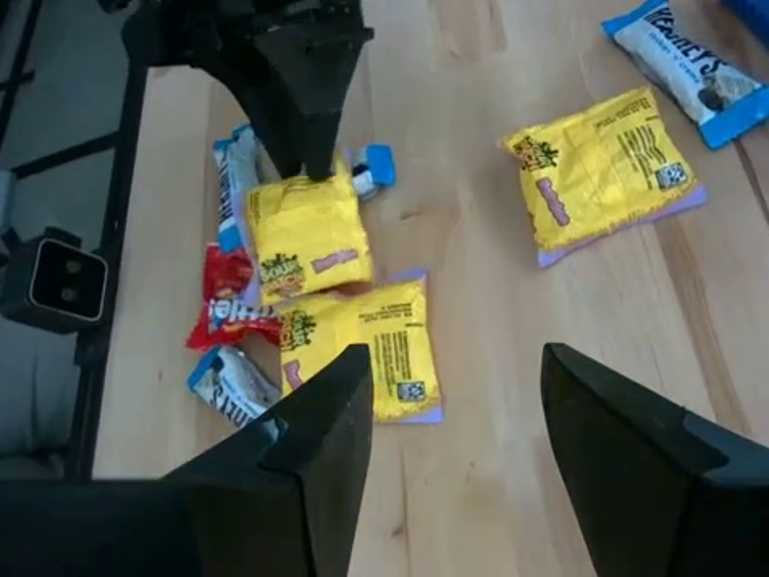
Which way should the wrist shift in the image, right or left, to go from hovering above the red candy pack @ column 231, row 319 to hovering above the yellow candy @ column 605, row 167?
right
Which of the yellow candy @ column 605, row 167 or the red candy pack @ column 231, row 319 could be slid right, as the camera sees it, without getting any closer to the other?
the yellow candy
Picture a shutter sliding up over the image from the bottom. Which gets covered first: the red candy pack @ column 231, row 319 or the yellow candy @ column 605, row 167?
the red candy pack
